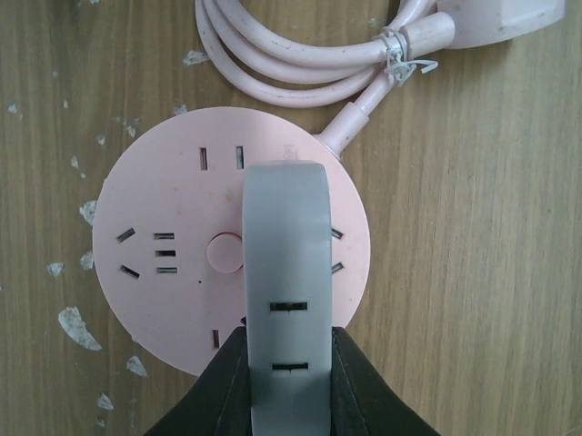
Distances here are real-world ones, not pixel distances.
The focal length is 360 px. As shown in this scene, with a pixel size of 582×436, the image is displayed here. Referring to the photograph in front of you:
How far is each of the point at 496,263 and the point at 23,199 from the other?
22.1cm

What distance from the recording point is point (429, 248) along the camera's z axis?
0.147m

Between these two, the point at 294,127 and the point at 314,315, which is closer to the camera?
the point at 314,315

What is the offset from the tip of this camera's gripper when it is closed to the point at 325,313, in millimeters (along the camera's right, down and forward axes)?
(6, -17, -28)

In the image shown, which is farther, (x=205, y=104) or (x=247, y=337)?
(x=205, y=104)

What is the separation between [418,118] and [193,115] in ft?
0.289

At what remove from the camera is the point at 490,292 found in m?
0.144

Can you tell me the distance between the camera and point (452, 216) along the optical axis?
14.4 cm

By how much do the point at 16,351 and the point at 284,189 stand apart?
0.197 meters

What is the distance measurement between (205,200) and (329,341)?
73mm

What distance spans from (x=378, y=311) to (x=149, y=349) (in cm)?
9.3

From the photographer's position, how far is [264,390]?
0.071 metres

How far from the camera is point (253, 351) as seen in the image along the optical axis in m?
0.070

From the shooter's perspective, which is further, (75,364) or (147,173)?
(75,364)

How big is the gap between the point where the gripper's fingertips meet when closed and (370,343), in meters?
0.070

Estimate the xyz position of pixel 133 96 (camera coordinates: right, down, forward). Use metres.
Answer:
(-0.072, -0.057, 0.162)

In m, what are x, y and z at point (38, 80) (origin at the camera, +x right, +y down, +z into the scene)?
(-0.121, -0.068, 0.169)

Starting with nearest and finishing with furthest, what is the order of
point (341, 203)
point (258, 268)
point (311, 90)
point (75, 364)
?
1. point (258, 268)
2. point (341, 203)
3. point (311, 90)
4. point (75, 364)

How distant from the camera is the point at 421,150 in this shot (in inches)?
5.68

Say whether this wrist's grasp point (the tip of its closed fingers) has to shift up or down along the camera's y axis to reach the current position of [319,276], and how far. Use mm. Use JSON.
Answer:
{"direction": "up", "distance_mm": 24}

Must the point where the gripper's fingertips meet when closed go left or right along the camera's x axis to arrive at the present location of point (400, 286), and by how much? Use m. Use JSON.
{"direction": "right", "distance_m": 0.046}

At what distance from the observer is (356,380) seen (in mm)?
63

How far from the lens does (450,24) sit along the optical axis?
117 mm

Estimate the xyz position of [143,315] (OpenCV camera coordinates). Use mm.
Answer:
(-54, 35, 130)

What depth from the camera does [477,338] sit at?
0.480ft

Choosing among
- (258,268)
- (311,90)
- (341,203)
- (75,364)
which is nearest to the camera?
(258,268)
